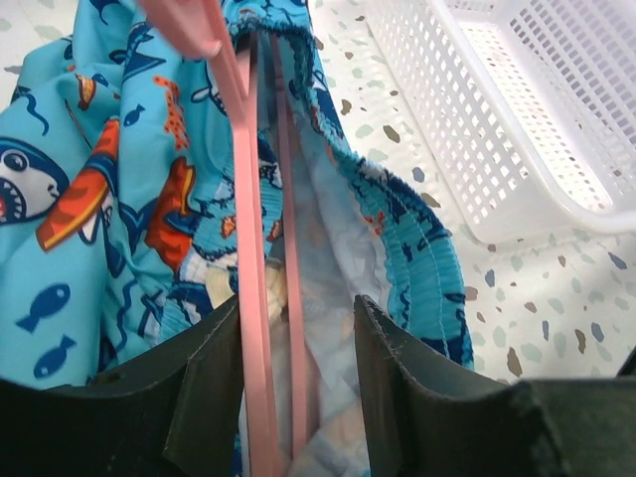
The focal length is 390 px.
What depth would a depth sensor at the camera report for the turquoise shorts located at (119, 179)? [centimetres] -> About 17.8 centimeters.
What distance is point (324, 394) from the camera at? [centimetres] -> About 21.0 centimeters.
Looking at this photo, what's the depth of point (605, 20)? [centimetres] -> About 38.9 centimeters.
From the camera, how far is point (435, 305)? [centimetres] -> About 18.2 centimeters.
